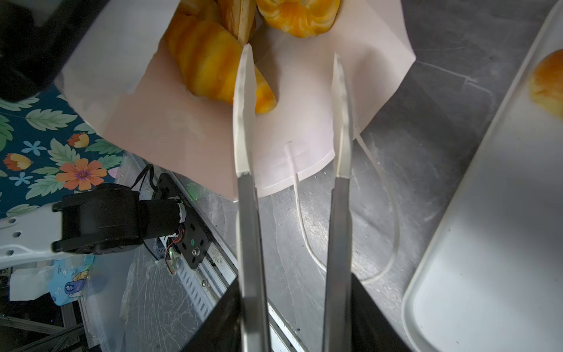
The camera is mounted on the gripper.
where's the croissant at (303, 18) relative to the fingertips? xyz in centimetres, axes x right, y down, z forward (0.9, -16.8, 6.9)
